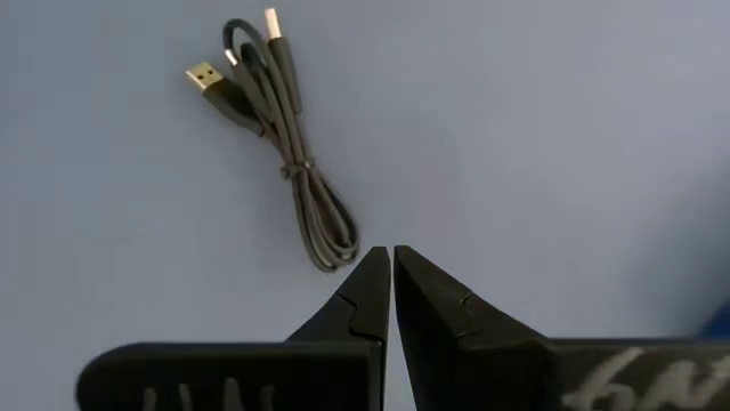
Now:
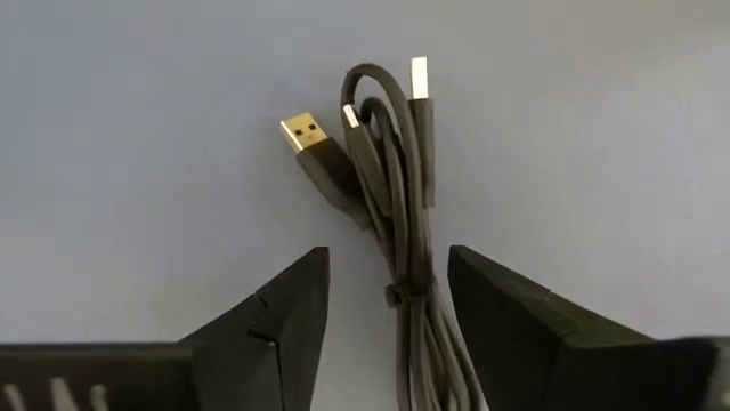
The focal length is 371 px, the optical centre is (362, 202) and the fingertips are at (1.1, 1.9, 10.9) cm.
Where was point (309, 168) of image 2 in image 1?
[213, 100]
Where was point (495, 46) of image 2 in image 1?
out of view
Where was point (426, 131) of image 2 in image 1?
[283, 60]
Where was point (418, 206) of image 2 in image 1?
[288, 110]
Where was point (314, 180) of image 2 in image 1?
[219, 108]
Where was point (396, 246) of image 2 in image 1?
[281, 140]
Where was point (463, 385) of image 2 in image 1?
[342, 222]
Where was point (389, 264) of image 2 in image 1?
[281, 153]
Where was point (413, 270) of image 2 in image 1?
[295, 153]
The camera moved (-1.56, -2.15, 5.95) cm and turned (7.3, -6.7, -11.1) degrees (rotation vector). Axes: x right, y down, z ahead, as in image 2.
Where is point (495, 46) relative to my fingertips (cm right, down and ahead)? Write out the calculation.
Same point in image 1: out of view, so can't triangulate
Depth by eye ≈ 13.1 cm
Right of the camera = (x - centre x) * depth / focal length = (495 - 362) * 13.1 / 371 = 4.7 cm
Down from the camera = (y - centre y) * depth / focal length = (46 - 202) * 13.1 / 371 = -5.5 cm
Offset = (right, down, depth) - fingertips = (4.7, -5.5, 13.1) - (1.1, 1.9, 10.9) = (3.6, -7.4, 2.2) cm
Between the fingers? no
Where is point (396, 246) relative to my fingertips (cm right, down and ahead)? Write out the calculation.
Same point in image 1: (281, 140)
Lens distortion: small
Corrected for the turn = (281, 140) rotated by (-7.3, 6.7, 11.1) degrees = (335, 178)
Parallax in y = 178 - 246 = -68 px
Pixels from centre = 178 - 202 = -24 px
Depth = (focal length * move down - pixels from centre * move ahead) / parallax = (371 * (-2.15) - (-24) * 5.95) / (-68) = (-797.65 - (-142.8)) / (-68) = -654.85 / (-68) = 9.6 cm
Right of the camera = (x - centre x) * depth / focal length = (396 - 362) * 9.6 / 371 = 0.9 cm
Down from the camera = (y - centre y) * depth / focal length = (246 - 202) * 9.6 / 371 = 1.1 cm
Offset = (right, down, depth) - fingertips = (0.9, 1.1, 9.6) - (1.1, 1.9, 10.9) = (-0.2, -0.8, -1.3) cm
Between the fingers? maybe
